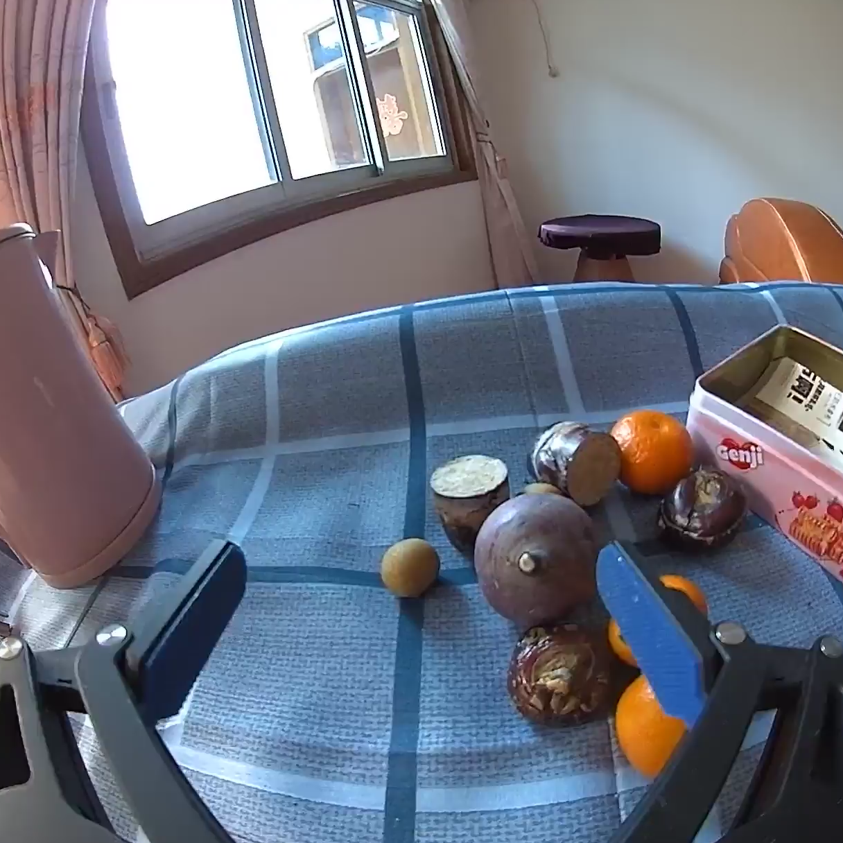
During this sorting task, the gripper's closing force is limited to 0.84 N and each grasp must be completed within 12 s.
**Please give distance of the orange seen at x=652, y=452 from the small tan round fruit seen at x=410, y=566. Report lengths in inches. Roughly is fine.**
5

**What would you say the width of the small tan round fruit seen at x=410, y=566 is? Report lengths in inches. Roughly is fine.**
1

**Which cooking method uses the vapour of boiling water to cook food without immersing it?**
Steaming

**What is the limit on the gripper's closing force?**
0.84 N

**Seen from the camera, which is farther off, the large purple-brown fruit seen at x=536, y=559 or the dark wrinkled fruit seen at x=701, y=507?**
dark wrinkled fruit

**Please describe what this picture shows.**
A two-jawed gripper is positioned over a checked cloth bearing assorted round produce, a pink jug and an open tin, with a curtained window in the background.

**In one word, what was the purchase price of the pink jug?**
Indeterminable

